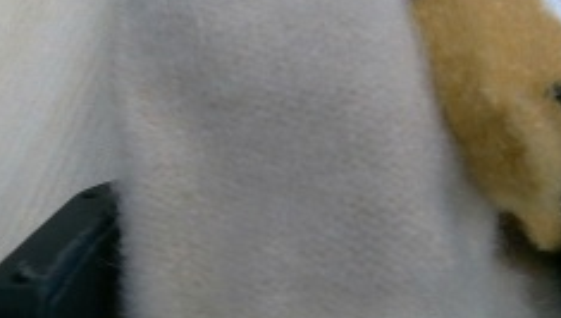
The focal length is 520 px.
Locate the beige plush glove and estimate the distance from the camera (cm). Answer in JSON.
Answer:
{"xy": [292, 202], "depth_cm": 7.2}

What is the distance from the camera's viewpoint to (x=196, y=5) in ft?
0.26

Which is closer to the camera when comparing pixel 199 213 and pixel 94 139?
pixel 199 213

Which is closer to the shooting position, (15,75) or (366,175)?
(366,175)

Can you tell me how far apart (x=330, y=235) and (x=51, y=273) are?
3.6 centimetres

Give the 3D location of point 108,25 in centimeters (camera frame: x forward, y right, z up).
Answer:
(12.4, -4.0, 3.1)

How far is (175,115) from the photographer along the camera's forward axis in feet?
0.25

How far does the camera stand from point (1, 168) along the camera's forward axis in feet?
0.36

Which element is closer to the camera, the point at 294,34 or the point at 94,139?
the point at 294,34

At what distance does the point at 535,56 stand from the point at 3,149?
0.342 feet

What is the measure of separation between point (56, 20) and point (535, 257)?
0.11 metres

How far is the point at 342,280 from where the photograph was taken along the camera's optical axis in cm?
6.8

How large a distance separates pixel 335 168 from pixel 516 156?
0.03 meters

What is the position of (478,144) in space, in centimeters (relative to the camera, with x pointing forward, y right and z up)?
(7.7, 3.0, 0.2)

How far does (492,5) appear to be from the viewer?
0.260 feet

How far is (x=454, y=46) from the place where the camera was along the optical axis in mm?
78

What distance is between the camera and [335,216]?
70 millimetres

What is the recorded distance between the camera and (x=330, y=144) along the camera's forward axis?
0.237 feet
